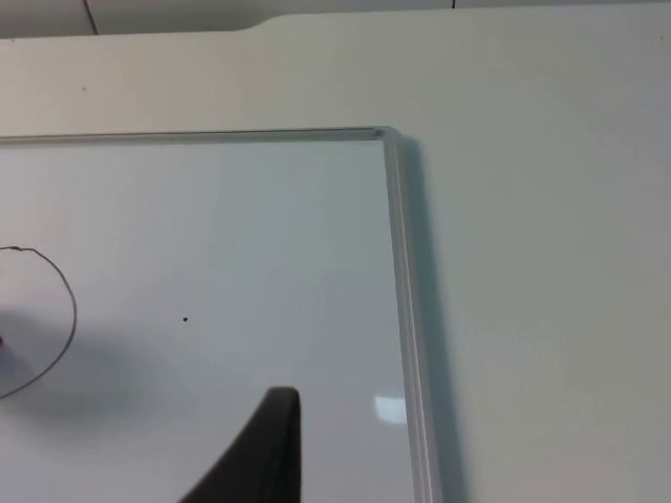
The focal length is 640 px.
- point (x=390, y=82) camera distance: 63cm
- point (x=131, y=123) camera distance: 60cm
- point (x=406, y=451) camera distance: 38cm
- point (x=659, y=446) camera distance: 38cm
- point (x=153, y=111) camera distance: 61cm
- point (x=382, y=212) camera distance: 50cm
